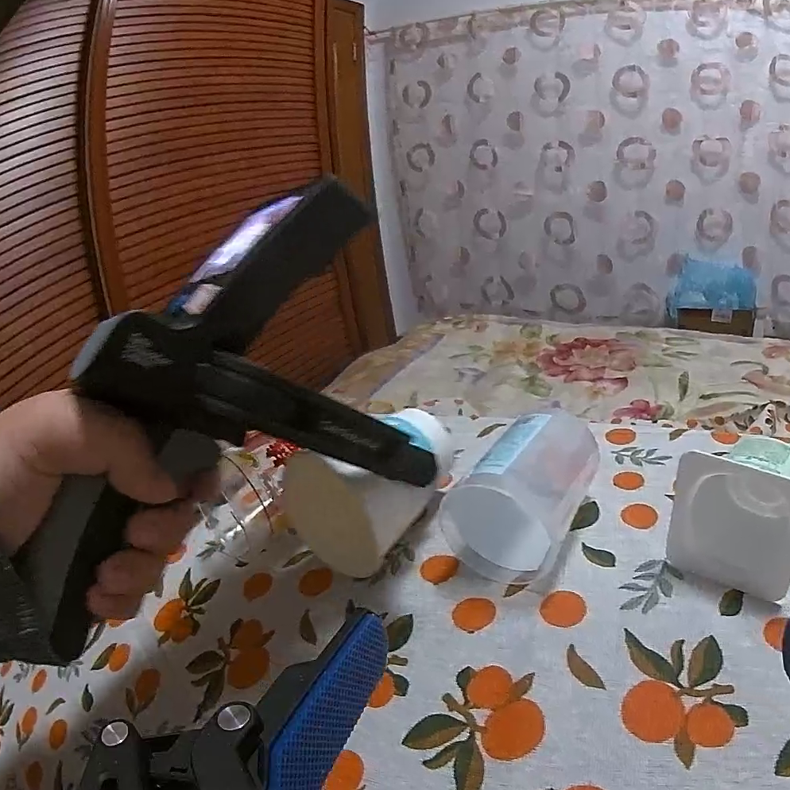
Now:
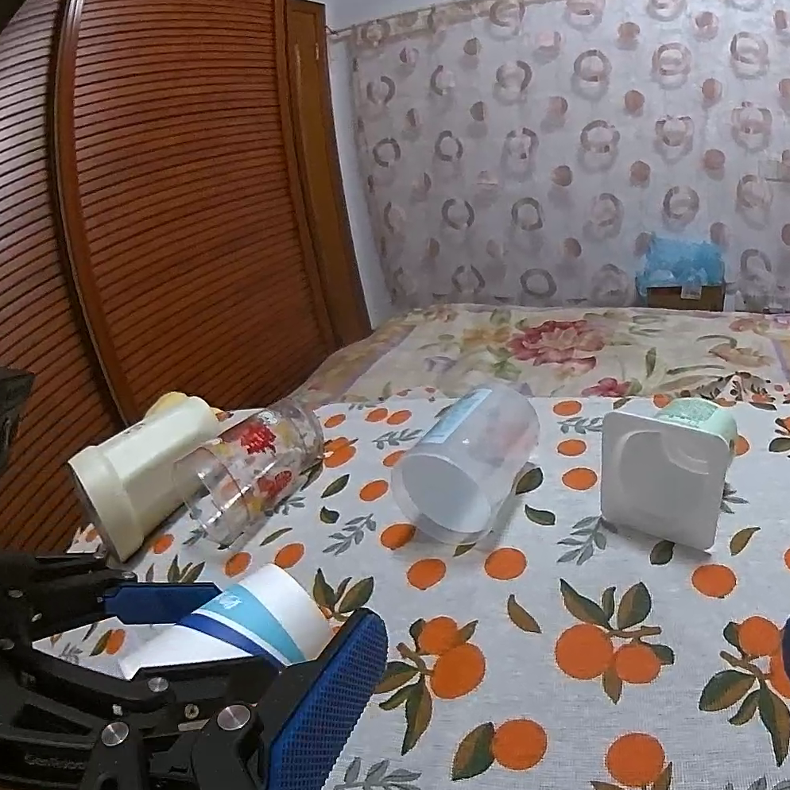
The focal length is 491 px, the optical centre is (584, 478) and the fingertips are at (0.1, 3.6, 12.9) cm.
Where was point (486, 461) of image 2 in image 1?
[545, 495]
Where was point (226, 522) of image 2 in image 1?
[246, 537]
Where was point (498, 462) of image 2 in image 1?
[559, 496]
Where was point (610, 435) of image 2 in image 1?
[687, 476]
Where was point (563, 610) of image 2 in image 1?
[628, 664]
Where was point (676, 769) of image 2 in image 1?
out of view
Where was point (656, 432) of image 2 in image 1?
[732, 474]
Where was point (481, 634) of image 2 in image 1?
[539, 688]
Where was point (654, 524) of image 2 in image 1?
[725, 573]
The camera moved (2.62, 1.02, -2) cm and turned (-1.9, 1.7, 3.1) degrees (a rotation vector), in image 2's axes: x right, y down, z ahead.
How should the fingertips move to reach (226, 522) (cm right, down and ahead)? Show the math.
Match in image 1: (246, 537)
Lens distortion: too large to triangulate
Depth ≈ 24.6 cm
Right of the camera ≈ -22.4 cm
Down from the camera ≈ 2.8 cm
From the fingertips = (right, down, depth) - fingertips = (-22.4, 2.8, 24.6) - (0.1, 3.6, 12.9) = (-22.5, -0.8, 11.7) cm
Between the fingers? no
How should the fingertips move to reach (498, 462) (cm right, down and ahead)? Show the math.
Match in image 1: (559, 496)
Lens distortion: small
Corrected for the turn = (559, 496) rotated by (1.9, -1.7, -3.1) degrees = (545, 481)
Disparity in x = 545 - 498 = 47 px
Pixels from centre = 545 - 584 = -39 px
Depth = (focal length × move right - pixels from centre × move ahead) / disparity = (491 × 2.62 - (-39) × (-2)) / 47 = (1286.42 - 78) / 47 = 1208.42 / 47 = 25.7 cm
Right of the camera = (x - centre x) × depth / focal length = (498 - 584) × 25.7 / 491 = -4.5 cm
Down from the camera = (y - centre y) × depth / focal length = (462 - 478) × 25.7 / 491 = -0.8 cm
From the fingertips = (right, down, depth) - fingertips = (-4.5, -0.8, 25.7) - (0.1, 3.6, 12.9) = (-4.6, -4.4, 12.8) cm
Between the fingers? no
